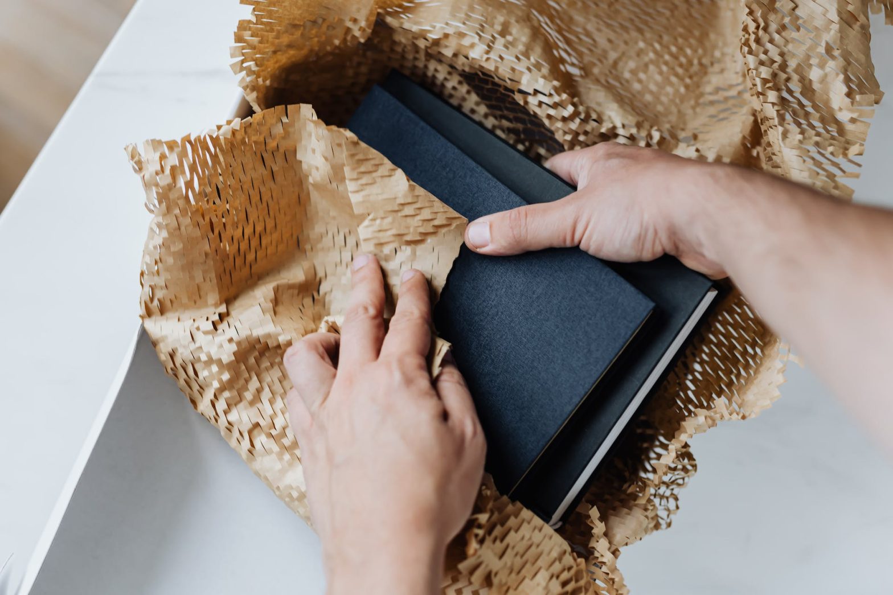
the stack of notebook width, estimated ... 12.8 cm
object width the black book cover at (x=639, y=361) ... 15.4 cm
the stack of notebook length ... 23.4 cm
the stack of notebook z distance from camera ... 43.9 cm
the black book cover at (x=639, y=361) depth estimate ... 43.9 cm
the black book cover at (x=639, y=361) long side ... 22.6 cm
